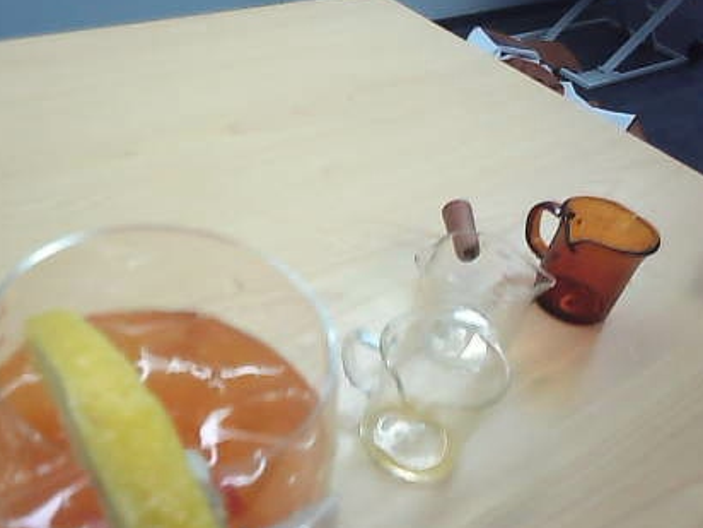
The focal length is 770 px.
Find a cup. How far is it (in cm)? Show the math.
Pixel: (599, 243)
Opposite edges: (538, 302), (615, 201)
Apparent span = √((615 − 538)² + (302 − 201)²) = 127 px
True span ≈ 7.6 cm
Distance = focal length × true span / apparent span = 770 × 7.6 / 127 = 46.1 cm
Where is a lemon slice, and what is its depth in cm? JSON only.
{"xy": [122, 434], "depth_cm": 8.4}
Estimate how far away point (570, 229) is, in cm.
45.8
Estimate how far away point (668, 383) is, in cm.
45.3
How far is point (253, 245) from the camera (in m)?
0.49
